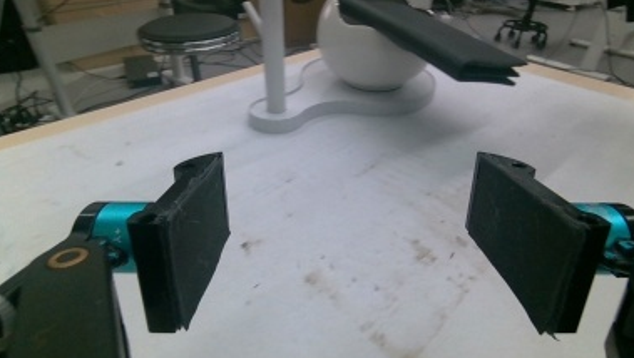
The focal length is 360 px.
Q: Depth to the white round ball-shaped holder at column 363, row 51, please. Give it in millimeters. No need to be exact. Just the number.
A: 367
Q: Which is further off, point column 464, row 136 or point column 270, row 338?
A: point column 464, row 136
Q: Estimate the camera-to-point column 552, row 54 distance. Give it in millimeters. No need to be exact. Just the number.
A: 2527
